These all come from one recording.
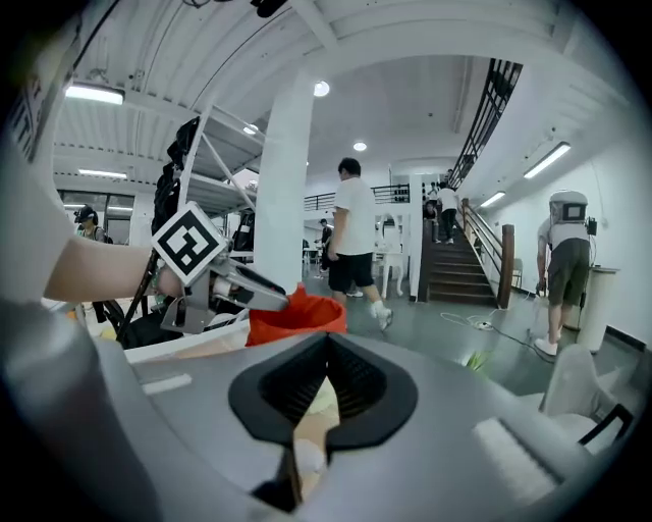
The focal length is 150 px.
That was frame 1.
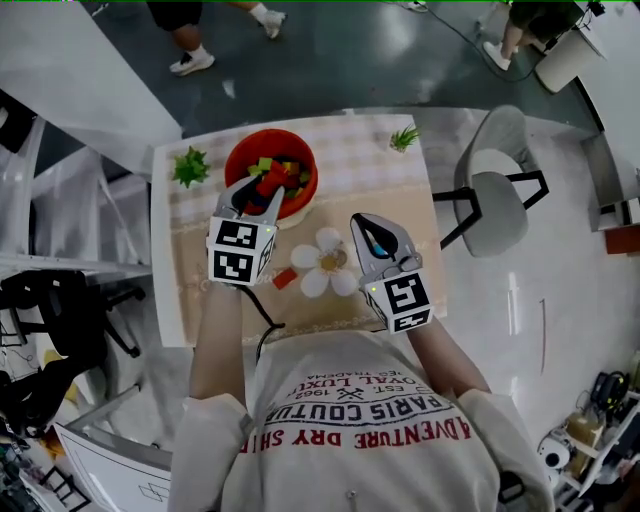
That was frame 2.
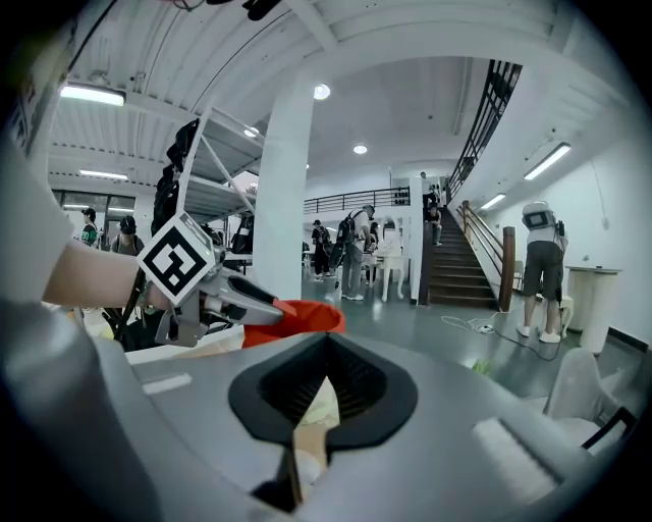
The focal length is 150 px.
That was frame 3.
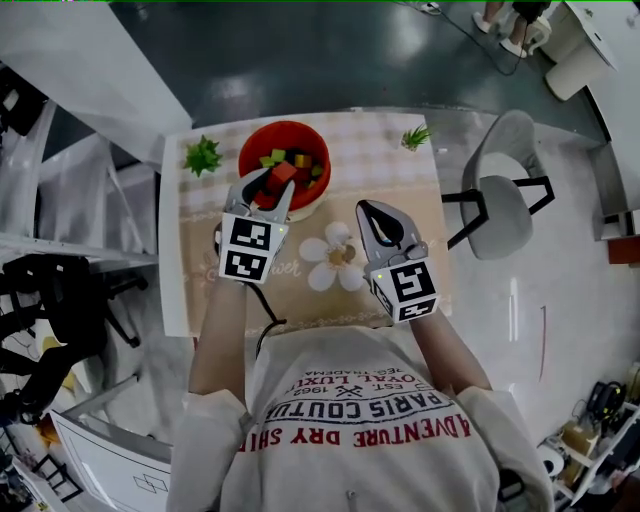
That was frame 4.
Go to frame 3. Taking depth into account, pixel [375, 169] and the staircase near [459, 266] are 522.9 centimetres apart.
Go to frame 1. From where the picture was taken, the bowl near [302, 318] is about 35.4 centimetres away.
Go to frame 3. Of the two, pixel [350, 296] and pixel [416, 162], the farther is pixel [416, 162].
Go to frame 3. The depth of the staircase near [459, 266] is 250.3 centimetres.
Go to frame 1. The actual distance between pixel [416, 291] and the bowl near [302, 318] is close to 238.4 centimetres.
